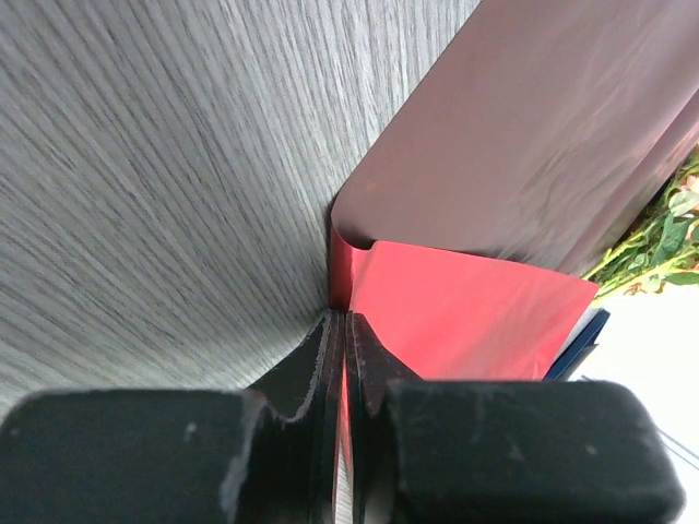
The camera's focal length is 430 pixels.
Between the surface at (549, 163) and the surface at (510, 87), the one more in the foreground is the surface at (510, 87).
The real-world distance between the surface at (376, 38) and the surface at (398, 128) is approximately 0.028 meters.
Of the surface at (73, 380) and the surface at (398, 128), the one farther from the camera is the surface at (398, 128).
The distance from the camera to the surface at (89, 250) is 0.082 meters.
From the camera's viewpoint, the farther of the surface at (376, 38) and the surface at (435, 237) is the surface at (435, 237).
From the surface at (435, 237) to the surface at (73, 380) it is 0.130 meters.
